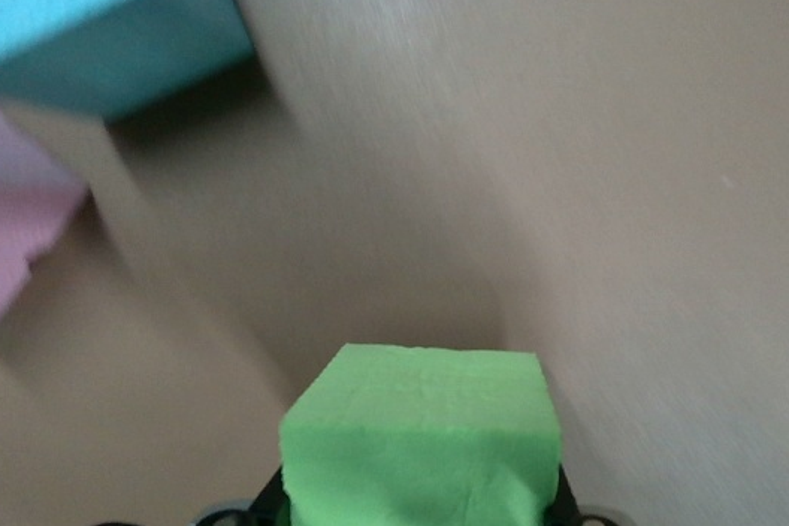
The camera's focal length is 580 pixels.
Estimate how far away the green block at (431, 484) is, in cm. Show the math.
Physical size ≈ 5.7 cm
Endpoints: (286, 484), (556, 484)
Size in pixels = 556 − 286 = 270 px
Distance = focal length × physical size / size in pixels = 580 × 5.7 / 270 = 12.2 cm
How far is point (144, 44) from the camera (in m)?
0.152
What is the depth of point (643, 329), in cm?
19.2
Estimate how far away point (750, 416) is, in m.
0.194
